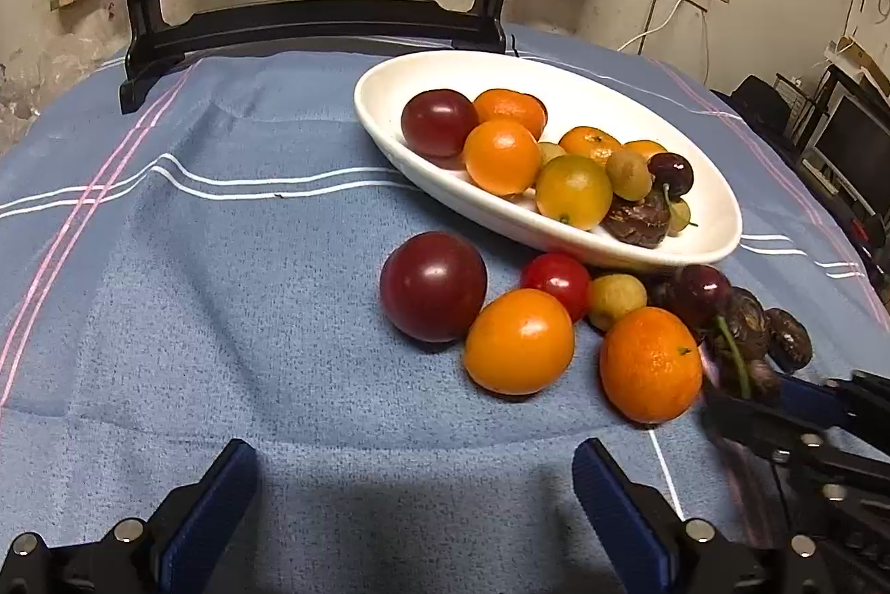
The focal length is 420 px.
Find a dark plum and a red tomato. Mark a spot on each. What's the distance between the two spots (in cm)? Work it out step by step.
Dark plum: pixel (434, 285), depth ≈ 13.4 cm
Red tomato: pixel (555, 280), depth ≈ 15.1 cm
Difference in the image plane ≈ 4.8 cm
Depth difference = 15.1 − 13.4 = 1.7 cm
Straight-line distance = √(difference in the image plane² + depth difference²) = √(4.8² + 1.7²) = 5.1 cm
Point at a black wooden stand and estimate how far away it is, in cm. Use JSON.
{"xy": [310, 33], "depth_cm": 31.3}
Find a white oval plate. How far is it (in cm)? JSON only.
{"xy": [717, 226], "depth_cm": 19.9}
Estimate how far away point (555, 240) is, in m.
0.154
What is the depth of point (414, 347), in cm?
15.5
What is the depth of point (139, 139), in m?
0.224
